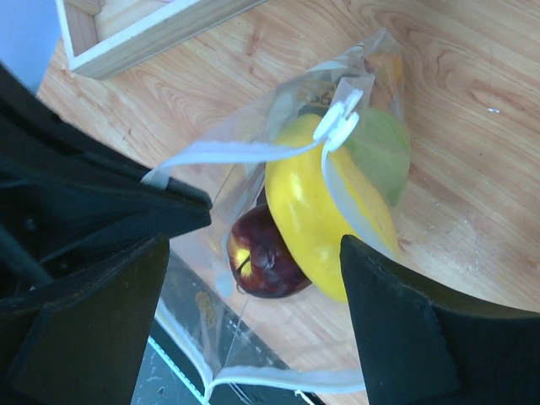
The surface at x=434, y=94 and the surface at x=67, y=170 sit about 32.1 cm from each other.
From the lens, the surface at x=57, y=299 is about 7.6 cm away.
The image puts the surface at x=427, y=107 at a depth of 32.0 cm.
